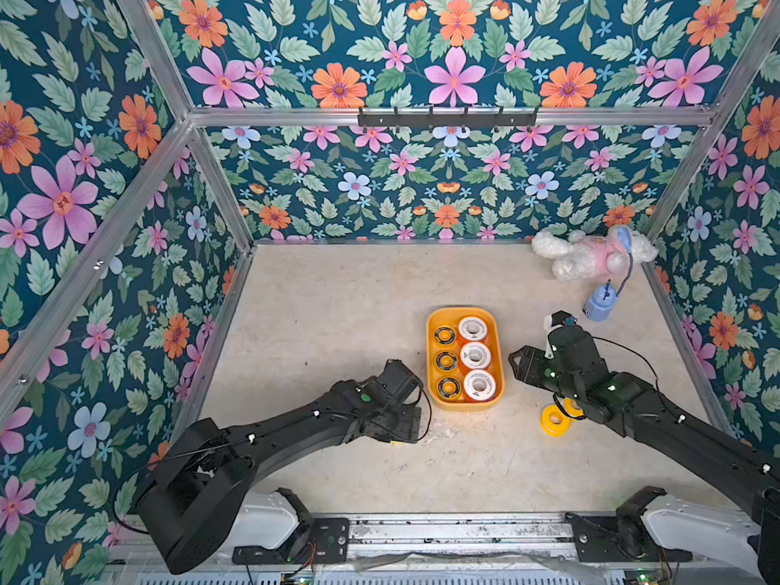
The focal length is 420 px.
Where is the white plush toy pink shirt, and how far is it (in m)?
(575, 255), 1.057 m
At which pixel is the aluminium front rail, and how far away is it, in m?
(376, 541), 0.766 m
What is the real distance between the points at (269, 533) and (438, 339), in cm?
52.5
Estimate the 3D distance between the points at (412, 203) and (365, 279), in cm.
24.9
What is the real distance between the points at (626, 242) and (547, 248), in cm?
21.4
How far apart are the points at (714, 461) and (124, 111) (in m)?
1.08
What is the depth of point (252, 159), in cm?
104.8
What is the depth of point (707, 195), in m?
1.01
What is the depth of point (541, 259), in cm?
116.0
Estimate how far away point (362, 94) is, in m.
0.92
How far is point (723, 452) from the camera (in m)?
0.48
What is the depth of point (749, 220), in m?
0.88
